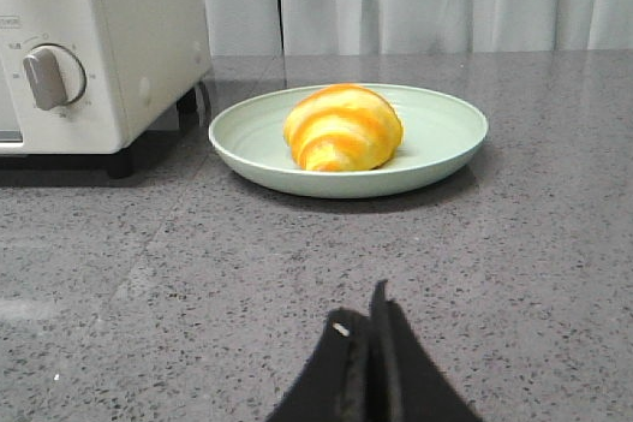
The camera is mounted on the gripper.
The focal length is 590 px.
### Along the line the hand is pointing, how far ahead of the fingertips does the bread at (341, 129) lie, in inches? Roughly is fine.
11 inches ahead.

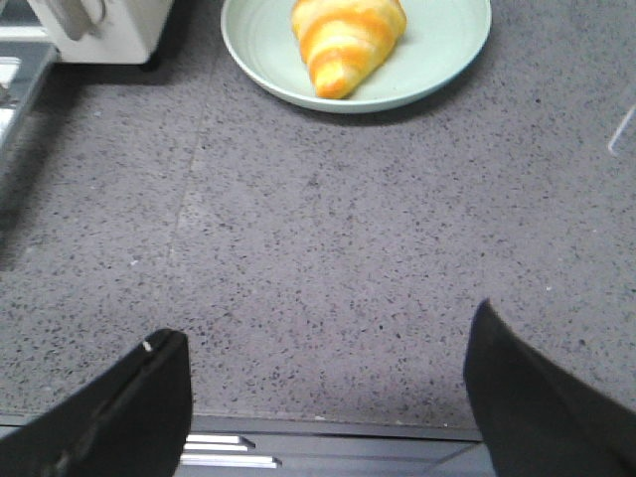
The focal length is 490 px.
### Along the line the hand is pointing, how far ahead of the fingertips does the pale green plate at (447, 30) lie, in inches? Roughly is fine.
12 inches ahead.

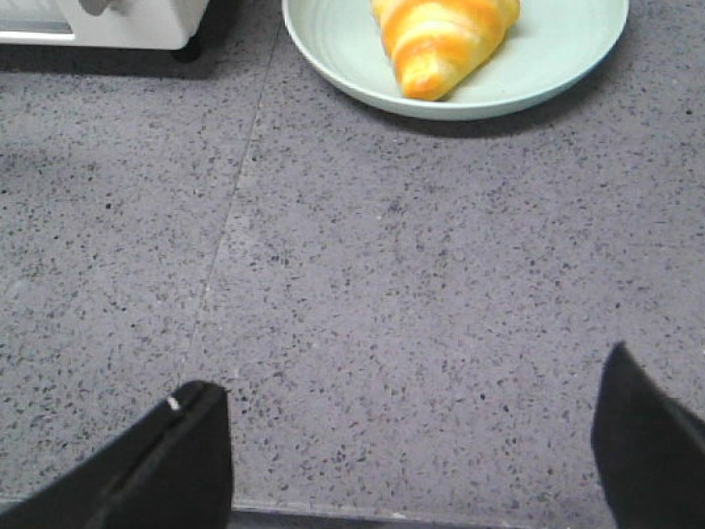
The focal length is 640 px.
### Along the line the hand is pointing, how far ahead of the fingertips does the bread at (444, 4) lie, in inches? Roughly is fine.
11 inches ahead.

